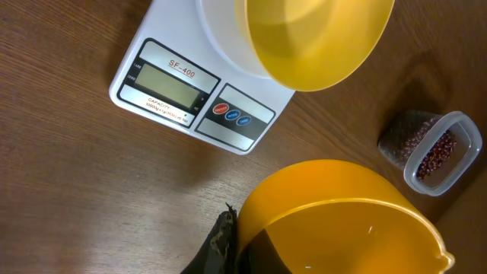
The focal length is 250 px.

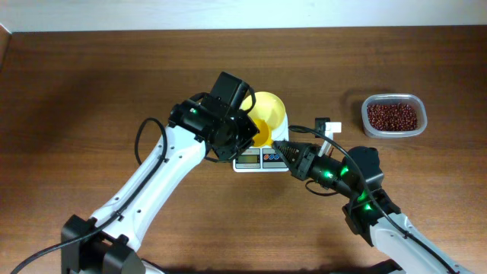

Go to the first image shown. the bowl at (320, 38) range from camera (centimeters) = 21.3
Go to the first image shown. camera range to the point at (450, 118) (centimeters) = 32.3
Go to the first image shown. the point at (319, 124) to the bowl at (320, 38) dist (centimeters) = 13.5
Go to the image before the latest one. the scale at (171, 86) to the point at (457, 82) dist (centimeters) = 47.9
